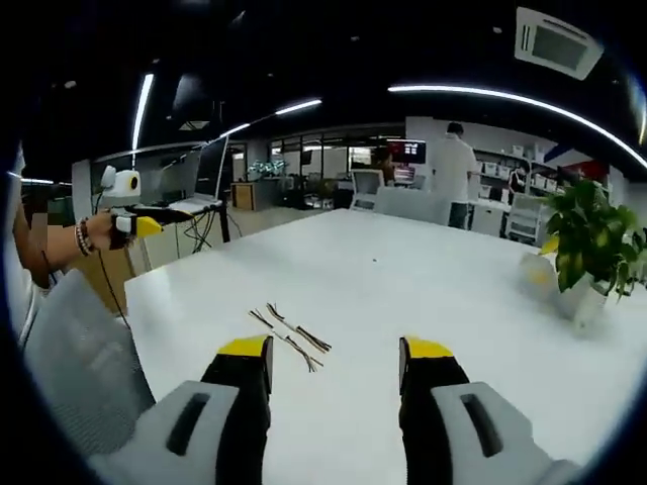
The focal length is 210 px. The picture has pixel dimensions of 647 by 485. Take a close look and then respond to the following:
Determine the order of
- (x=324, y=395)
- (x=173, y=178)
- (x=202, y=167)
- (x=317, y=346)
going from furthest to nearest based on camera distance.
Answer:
(x=173, y=178) > (x=202, y=167) > (x=317, y=346) > (x=324, y=395)

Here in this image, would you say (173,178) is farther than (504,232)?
Yes

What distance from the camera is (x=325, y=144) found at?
17.477 feet

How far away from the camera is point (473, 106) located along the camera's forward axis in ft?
11.388

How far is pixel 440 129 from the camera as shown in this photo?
4.379 metres

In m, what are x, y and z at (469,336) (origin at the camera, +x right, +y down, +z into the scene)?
(0.237, 0.157, 0.289)

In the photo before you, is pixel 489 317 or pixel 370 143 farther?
pixel 370 143

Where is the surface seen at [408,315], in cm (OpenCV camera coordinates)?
(14.2, 12.9, 36.2)

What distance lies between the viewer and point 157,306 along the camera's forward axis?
0.340 m

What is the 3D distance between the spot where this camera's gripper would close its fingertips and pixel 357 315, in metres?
0.254

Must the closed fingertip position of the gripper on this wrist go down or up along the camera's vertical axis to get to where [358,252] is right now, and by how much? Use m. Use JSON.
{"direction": "up", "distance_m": 0.037}

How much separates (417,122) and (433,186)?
3627 millimetres

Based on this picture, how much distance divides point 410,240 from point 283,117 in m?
6.075

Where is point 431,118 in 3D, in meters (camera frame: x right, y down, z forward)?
(2.578, -3.304, 4.406)

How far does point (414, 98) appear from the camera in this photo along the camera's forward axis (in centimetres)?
389.1

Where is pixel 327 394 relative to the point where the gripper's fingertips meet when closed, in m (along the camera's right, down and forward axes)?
(-0.017, 0.127, 0.090)

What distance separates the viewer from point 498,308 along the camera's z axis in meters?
0.346

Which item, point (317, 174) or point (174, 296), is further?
point (317, 174)

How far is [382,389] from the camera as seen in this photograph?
221mm

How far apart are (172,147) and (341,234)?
6293mm

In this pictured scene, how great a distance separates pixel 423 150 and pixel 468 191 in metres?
1.094

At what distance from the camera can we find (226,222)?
876mm

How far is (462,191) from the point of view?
2021 mm

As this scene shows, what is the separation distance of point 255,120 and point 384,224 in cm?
542.7

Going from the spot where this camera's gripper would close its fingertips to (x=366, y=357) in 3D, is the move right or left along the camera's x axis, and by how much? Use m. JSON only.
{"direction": "right", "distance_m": 0.039}

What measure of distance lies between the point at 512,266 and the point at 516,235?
7.191 feet

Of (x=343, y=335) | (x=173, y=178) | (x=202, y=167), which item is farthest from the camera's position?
(x=173, y=178)
